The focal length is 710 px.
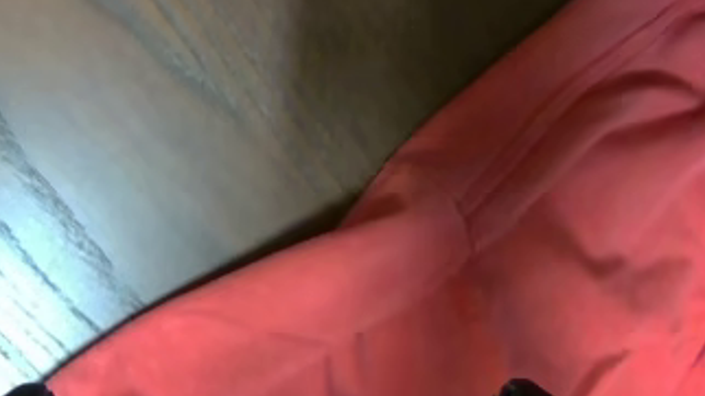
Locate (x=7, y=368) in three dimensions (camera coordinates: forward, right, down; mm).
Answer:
(237, -119, 59)

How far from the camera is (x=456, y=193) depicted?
10.05 inches

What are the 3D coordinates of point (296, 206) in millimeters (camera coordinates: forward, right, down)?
(247, -20, 3)

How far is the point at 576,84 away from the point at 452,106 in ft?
0.148

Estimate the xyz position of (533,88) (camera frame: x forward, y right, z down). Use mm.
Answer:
(254, 62, -38)

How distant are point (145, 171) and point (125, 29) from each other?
0.156 ft

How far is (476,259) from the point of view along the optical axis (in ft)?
0.855

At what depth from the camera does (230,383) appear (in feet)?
0.825

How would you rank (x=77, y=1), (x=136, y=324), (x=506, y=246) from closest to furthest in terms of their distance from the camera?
(x=77, y=1) < (x=136, y=324) < (x=506, y=246)

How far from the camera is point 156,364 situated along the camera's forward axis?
0.245 metres

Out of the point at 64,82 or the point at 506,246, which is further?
the point at 506,246

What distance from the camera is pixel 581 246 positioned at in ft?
0.877

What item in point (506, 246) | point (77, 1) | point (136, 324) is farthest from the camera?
point (506, 246)

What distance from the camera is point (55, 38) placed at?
0.725ft

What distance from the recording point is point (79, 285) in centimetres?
23.7

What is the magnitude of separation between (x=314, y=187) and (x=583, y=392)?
0.128 m

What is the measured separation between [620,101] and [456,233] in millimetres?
74

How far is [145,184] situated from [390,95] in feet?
0.292

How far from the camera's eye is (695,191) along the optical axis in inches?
10.66

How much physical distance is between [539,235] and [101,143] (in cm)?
15.7

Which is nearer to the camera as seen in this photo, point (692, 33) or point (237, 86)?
point (237, 86)

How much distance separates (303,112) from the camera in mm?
241
